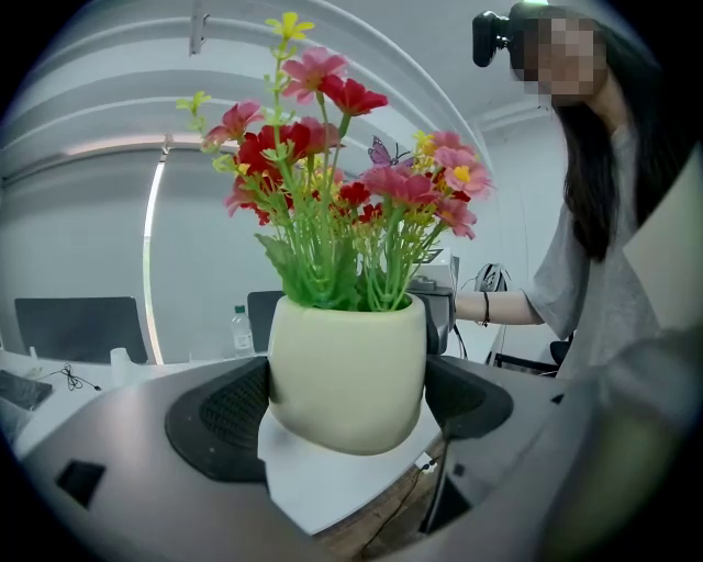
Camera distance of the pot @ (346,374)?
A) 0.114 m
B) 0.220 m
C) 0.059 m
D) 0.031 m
C

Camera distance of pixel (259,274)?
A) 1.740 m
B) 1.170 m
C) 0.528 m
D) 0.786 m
D

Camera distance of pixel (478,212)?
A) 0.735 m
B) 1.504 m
B

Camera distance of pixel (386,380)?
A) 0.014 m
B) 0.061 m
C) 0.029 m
B

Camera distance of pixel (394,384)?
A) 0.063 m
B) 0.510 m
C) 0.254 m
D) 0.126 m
A

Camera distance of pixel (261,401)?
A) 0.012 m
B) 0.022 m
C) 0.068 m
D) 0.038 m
C

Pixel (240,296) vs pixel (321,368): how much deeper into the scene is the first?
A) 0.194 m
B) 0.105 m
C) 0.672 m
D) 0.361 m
C

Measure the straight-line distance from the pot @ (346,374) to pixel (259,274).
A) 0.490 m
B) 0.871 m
B

